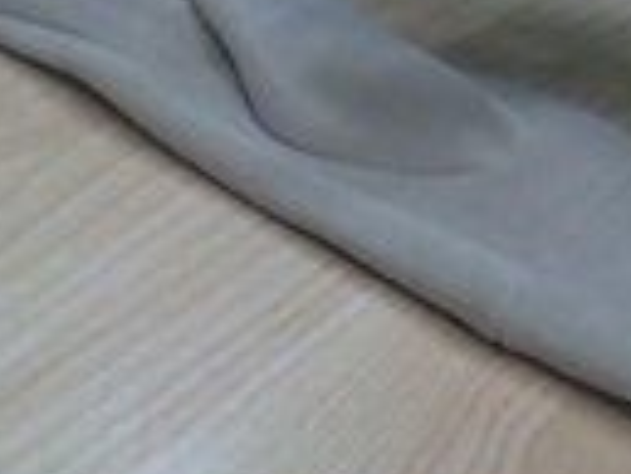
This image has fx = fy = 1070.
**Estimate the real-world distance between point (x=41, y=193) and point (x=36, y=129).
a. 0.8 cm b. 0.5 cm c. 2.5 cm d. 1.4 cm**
c

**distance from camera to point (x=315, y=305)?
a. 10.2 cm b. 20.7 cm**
b

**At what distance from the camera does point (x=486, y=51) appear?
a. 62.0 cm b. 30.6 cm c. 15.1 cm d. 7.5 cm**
b

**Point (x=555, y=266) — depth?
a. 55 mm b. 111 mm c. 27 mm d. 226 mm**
d

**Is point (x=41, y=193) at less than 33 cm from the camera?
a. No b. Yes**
b

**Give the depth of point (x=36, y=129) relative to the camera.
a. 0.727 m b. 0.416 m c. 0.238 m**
c

